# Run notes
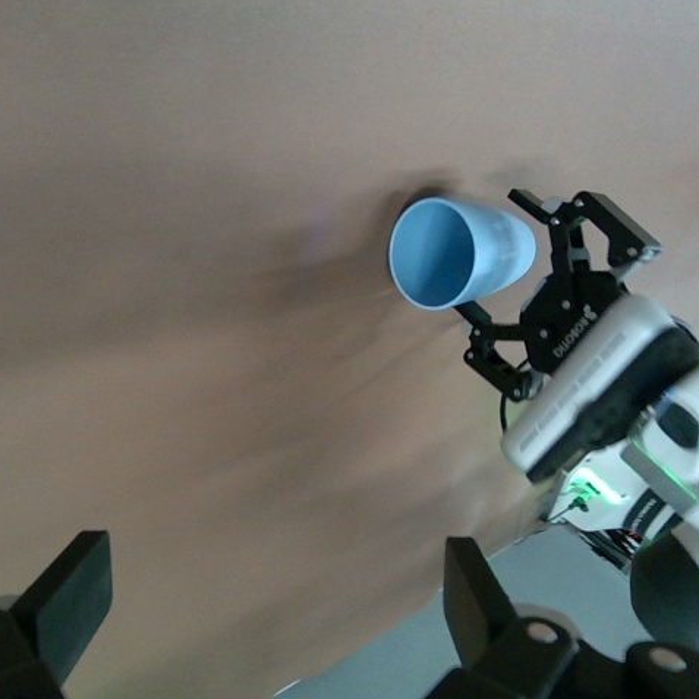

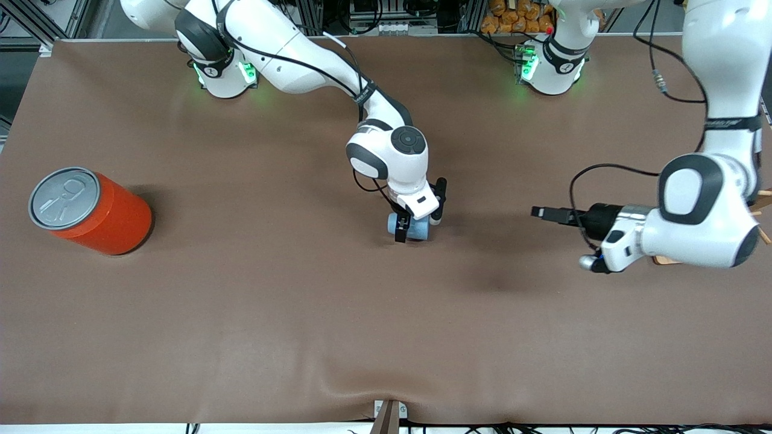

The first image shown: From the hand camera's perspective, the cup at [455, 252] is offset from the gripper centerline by twelve centimetres up.
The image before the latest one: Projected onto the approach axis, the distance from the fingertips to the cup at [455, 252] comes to thirty centimetres.
